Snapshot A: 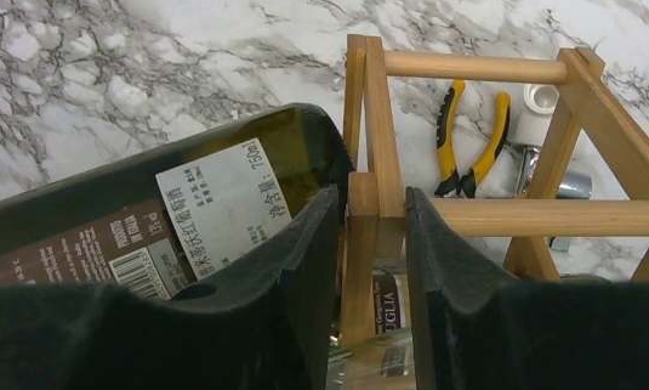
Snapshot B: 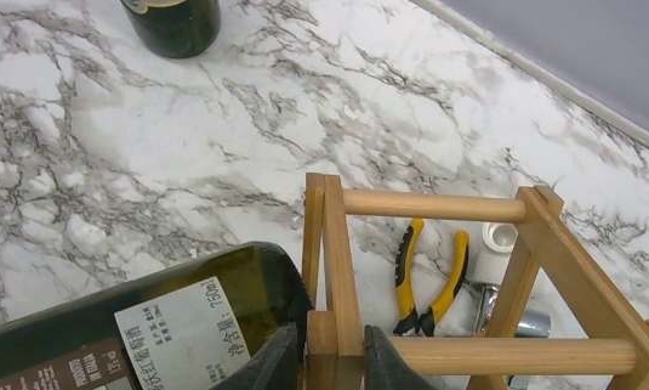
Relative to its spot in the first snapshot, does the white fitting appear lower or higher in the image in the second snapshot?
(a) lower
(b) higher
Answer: (a)
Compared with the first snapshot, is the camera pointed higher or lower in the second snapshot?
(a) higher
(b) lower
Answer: (a)
